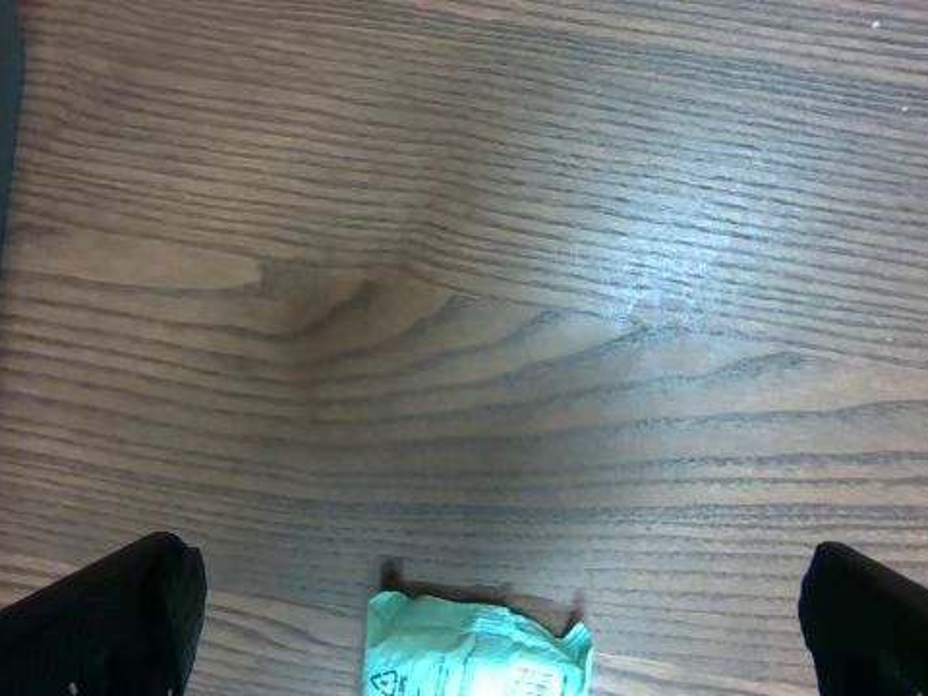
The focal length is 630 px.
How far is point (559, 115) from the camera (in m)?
0.206
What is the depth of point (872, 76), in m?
0.201
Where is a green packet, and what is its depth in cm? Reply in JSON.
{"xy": [449, 648], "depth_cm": 20.9}
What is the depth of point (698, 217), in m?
0.208
